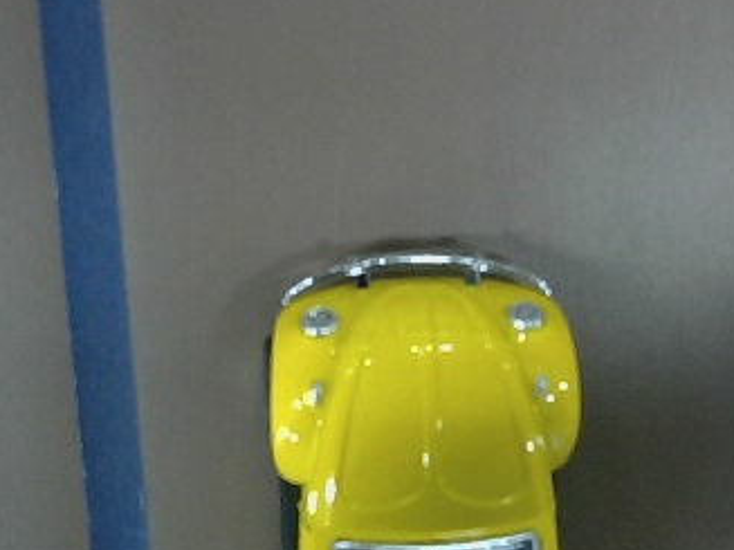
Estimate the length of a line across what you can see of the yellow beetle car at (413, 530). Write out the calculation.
Physical span ≈ 3.7 cm
Opposite edges: (297, 530), (555, 530)
Span in the image = 555 - 297 = 258 px
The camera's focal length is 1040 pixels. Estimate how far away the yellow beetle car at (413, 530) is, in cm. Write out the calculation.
Depth = focal length * physical span / span in the image = 1040 * 3.7 / 258 = 14.9 cm
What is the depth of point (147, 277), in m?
0.171
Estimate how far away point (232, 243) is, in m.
0.171
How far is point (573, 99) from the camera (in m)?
0.170
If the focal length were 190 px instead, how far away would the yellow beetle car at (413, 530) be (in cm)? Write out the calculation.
Depth = focal length * physical span / span in the image = 190 * 3.7 / 258 = 2.7 cm
